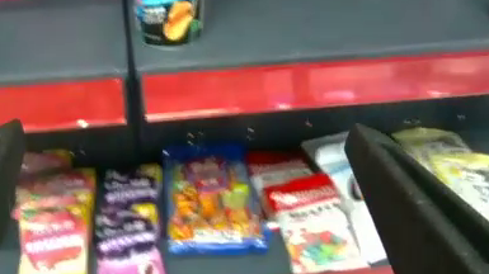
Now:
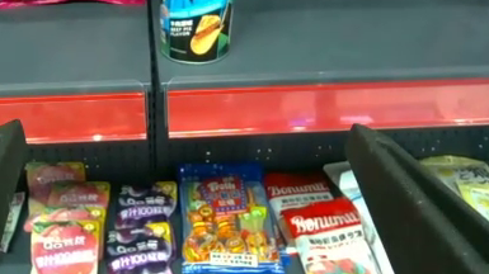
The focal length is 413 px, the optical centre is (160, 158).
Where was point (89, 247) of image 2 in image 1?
[77, 232]
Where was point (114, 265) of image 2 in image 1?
[103, 247]
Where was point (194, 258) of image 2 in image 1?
[180, 236]
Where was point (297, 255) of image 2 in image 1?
[278, 229]
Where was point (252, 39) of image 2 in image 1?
[224, 23]
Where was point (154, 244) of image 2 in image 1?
[140, 225]
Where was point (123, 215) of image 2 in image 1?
[109, 198]
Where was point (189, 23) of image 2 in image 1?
[162, 10]
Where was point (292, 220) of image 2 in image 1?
[272, 195]
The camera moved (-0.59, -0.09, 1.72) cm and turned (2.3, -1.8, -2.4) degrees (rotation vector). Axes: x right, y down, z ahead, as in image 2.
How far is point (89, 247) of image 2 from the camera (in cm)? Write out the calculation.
Match in image 1: (77, 232)
Lens distortion: small
Without the rotation = (77, 232) rotated by (-2.3, 1.8, 2.4) degrees = (86, 245)
Parallax in x = 86 - 89 = -3 px, too small to triangulate
Estimated depth ≈ 67.0 cm
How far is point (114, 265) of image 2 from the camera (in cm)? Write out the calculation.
Match in image 1: (103, 247)
Lens distortion: small
Without the rotation = (103, 247) rotated by (-2.3, 1.8, 2.4) degrees = (112, 262)
Parallax in y = 262 - 265 = -3 px, too small to triangulate
Estimated depth ≈ 66.8 cm
